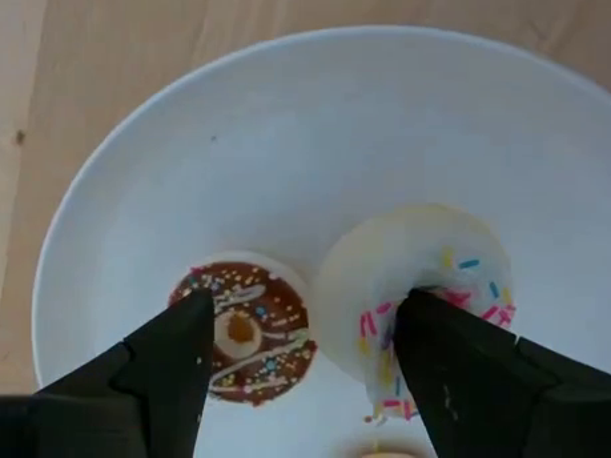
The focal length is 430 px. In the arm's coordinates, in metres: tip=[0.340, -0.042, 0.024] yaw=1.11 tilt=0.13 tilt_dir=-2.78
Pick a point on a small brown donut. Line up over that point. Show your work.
Small brown donut: pixel (238, 332)
Going straight down, the gripper lands at: (299, 279)
Gap right in the image: about -0.017 m
Gap up in the image: about -0.016 m
Image right, in the arm's axes = (cos(yaw), sin(yaw)) = (cos(1.11), sin(1.11)) = (0.445, 0.896)
Image up, in the arm's axes = (-sin(yaw), cos(yaw)) = (-0.896, 0.445)
Move = gap right * image right + gap up * image up = -0.017 * (0.445, 0.896) + (-0.016) * (-0.896, 0.445) = (0.007, -0.022) m
Goal = tip + move = (0.340, -0.042) + (0.007, -0.022) = (0.347, -0.064) m
Distance to move = sqrt(0.007^2 + (-0.022)^2) = 0.023 m
Lined up before moving (within 0.02 m)? 0.023 >= 0.02, so no
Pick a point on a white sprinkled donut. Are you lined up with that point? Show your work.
White sprinkled donut: pixel (430, 266)
Going straight down, the gripper lands at: (299, 279)
Gap right in the image: about 0.030 m
Gap up in the image: about 0.011 m
Image right, in the arm's axes = (cos(yaw), sin(yaw)) = (cos(1.11), sin(1.11)) = (0.445, 0.896)
Image up, in the arm's axes = (-sin(yaw), cos(yaw)) = (-0.896, 0.445)
Move = gap right * image right + gap up * image up = 0.030 * (0.445, 0.896) + 0.011 * (-0.896, 0.445) = (0.003, 0.032) m
Goal = tip + move = (0.340, -0.042) + (0.003, 0.032) = (0.343, -0.010) m
Distance to move = sqrt(0.003^2 + 0.032^2) = 0.032 m
Lined up (within 0.02 m)? 0.032 >= 0.02, so no
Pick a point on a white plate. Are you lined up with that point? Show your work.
White plate: pixel (228, 152)
Going straight down, the gripper lands at: (299, 279)
Gap right in the image: about -0.022 m
Gap up in the image: about 0.034 m
Image right, in the arm's axes = (cos(yaw), sin(yaw)) = (cos(1.11), sin(1.11)) = (0.445, 0.896)
Image up, in the arm's axes = (-sin(yaw), cos(yaw)) = (-0.896, 0.445)
Move = gap right * image right + gap up * image up = -0.022 * (0.445, 0.896) + 0.034 * (-0.896, 0.445) = (-0.040, -0.005) m
Goal = tip + move = (0.340, -0.042) + (-0.040, -0.005) = (0.300, -0.047) m
Distance to move = sqrt((-0.040)^2 + (-0.005)^2) = 0.040 m
Lined up (within 0.02 m)? 0.040 >= 0.02, so no
